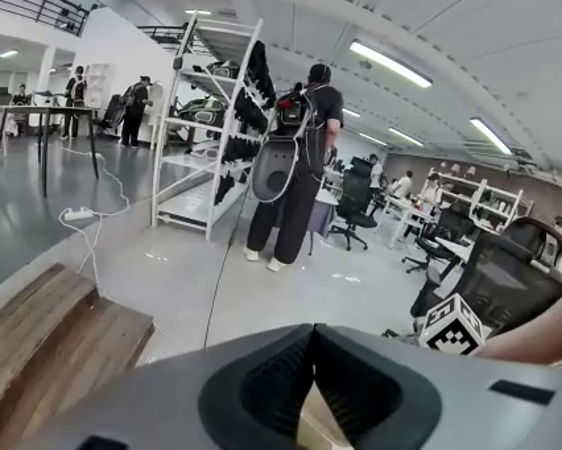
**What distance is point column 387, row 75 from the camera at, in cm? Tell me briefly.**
Point column 387, row 75 is at a depth of 277.6cm.

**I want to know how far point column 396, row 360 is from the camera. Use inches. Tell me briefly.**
Seen from the camera, point column 396, row 360 lies at a depth of 2.4in.

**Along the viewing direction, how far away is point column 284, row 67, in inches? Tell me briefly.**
From the viewpoint of this photo, point column 284, row 67 is 155.6in away.

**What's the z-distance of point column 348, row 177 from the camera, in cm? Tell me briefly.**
Point column 348, row 177 has a depth from the camera of 280.4cm.

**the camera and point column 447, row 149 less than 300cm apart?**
no

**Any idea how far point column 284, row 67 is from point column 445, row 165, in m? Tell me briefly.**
The Euclidean distance from point column 284, row 67 to point column 445, row 165 measures 4.740m.

